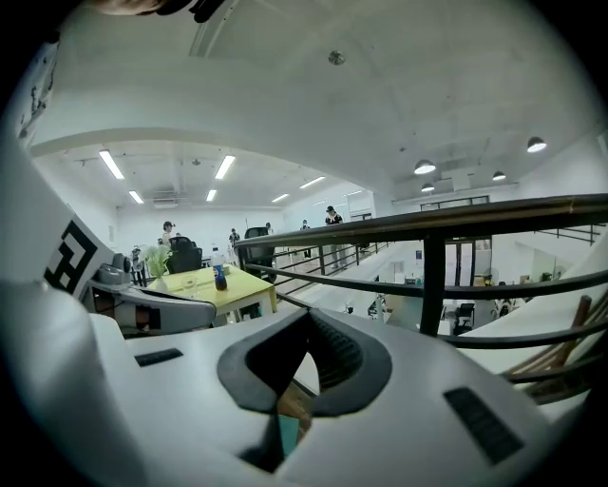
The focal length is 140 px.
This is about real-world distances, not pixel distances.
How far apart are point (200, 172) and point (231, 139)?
3.996m

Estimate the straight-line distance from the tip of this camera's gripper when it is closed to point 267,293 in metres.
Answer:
0.690

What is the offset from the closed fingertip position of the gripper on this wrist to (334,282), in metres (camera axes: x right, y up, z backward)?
(0.116, -0.141, -0.484)

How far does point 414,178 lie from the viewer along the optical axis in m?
4.814

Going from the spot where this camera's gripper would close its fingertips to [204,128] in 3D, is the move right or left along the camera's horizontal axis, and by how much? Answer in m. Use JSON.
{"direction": "left", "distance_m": 1.057}

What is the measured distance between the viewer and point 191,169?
3571 mm

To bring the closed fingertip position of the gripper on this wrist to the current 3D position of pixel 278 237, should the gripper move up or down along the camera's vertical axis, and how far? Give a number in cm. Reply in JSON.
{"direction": "up", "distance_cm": 5.4}

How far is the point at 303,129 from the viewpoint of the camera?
1790 millimetres

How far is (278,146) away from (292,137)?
241 millimetres

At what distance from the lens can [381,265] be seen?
352.8 cm

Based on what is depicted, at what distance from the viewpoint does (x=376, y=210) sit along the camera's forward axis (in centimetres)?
479.4

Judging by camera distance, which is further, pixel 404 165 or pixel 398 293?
pixel 404 165

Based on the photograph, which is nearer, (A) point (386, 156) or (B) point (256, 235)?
(B) point (256, 235)

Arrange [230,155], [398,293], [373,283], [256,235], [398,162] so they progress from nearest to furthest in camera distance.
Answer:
[398,293], [373,283], [256,235], [230,155], [398,162]

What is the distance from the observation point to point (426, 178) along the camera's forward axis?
450.6cm

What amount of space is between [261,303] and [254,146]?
1.795m

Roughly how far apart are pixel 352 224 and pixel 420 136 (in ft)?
13.874

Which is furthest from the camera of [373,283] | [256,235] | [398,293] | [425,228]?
[256,235]

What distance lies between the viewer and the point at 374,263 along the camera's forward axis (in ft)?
11.101

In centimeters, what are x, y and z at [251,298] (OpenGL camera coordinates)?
(-28.6, -29.9, -64.4)

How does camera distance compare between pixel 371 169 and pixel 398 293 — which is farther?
pixel 371 169

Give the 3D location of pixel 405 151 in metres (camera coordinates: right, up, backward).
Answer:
(2.740, 2.454, -3.274)

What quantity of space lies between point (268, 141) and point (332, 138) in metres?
1.222

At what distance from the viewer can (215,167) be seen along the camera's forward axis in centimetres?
396.8

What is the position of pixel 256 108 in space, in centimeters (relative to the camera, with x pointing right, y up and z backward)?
(-61.7, 151.5, -128.9)

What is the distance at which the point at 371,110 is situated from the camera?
79.81 inches

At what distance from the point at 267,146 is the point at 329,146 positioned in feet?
3.804
